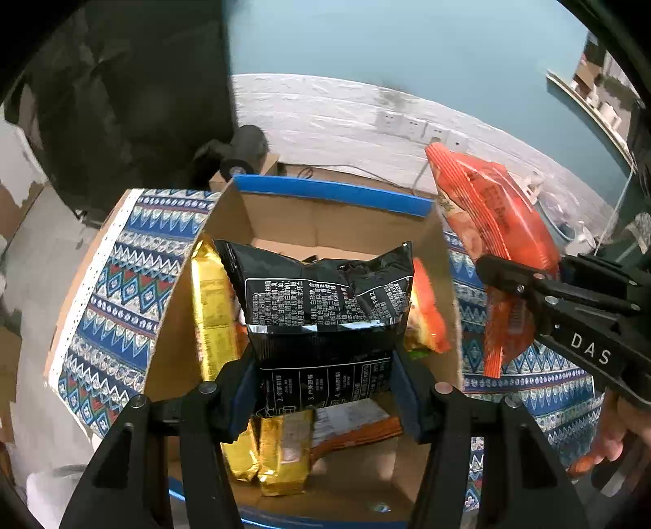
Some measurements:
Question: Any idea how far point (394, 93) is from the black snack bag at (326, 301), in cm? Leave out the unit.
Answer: 78.8

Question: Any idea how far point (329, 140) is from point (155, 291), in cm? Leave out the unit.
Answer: 75.9

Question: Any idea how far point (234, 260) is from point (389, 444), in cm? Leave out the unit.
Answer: 24.1

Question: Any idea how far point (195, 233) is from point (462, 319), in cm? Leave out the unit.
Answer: 39.9

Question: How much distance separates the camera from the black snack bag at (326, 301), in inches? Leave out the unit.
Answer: 4.1

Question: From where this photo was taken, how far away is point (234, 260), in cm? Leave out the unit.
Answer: 10.1

